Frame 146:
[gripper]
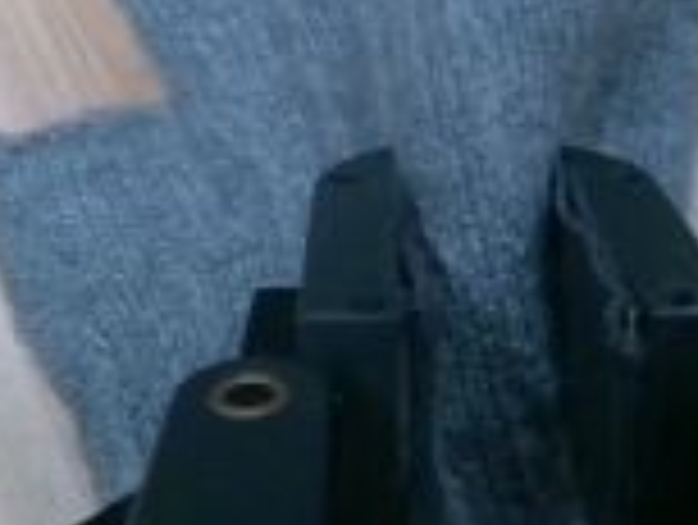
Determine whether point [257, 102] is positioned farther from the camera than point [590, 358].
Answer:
Yes.
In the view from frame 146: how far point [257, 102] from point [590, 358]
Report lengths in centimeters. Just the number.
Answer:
6
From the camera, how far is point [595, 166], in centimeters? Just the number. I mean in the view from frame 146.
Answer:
10
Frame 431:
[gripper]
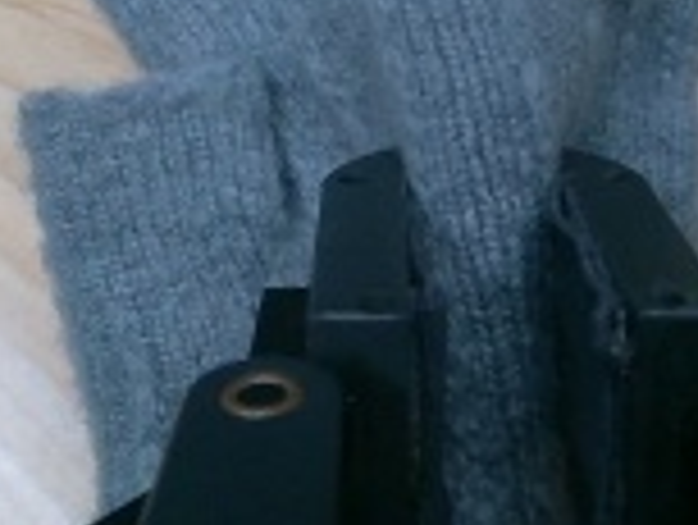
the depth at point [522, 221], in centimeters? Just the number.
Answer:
9
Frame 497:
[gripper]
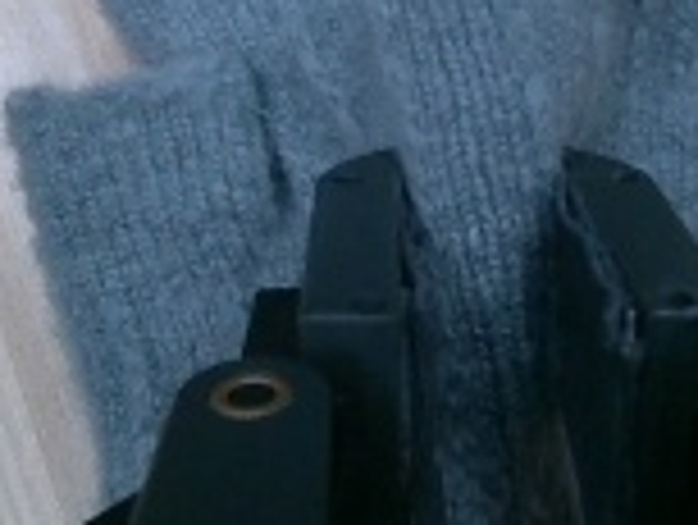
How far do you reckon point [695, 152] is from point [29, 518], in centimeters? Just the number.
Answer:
11
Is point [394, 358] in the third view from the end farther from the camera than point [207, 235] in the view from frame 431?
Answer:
No.
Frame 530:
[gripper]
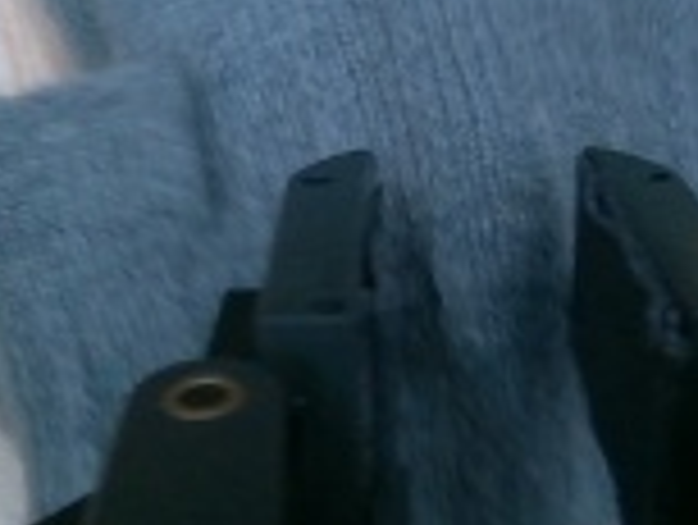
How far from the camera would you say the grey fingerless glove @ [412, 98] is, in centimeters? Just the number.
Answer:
10
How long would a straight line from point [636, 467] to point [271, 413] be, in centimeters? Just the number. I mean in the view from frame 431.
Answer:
3
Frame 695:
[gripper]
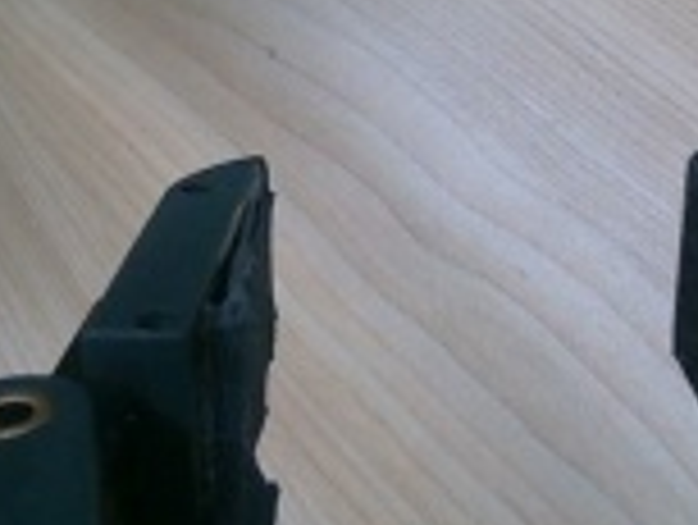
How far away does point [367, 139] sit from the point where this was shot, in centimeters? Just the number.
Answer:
25
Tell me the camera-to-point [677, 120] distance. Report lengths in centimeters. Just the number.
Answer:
24
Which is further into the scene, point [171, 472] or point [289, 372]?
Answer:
point [289, 372]
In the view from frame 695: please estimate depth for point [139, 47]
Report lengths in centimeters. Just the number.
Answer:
27
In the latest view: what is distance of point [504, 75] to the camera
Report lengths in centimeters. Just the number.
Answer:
25
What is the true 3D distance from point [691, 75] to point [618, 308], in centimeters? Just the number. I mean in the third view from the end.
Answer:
6
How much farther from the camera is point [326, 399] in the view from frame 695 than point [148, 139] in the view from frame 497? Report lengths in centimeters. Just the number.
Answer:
9
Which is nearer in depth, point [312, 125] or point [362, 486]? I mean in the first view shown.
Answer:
point [362, 486]
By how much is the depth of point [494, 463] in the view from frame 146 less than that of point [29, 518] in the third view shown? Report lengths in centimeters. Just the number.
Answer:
6
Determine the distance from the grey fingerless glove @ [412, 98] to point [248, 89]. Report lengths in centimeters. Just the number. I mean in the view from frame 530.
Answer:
2
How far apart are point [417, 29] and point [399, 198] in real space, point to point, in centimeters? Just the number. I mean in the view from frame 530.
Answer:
2
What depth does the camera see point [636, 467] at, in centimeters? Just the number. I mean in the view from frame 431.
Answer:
7
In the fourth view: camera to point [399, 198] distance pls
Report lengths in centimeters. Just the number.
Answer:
10
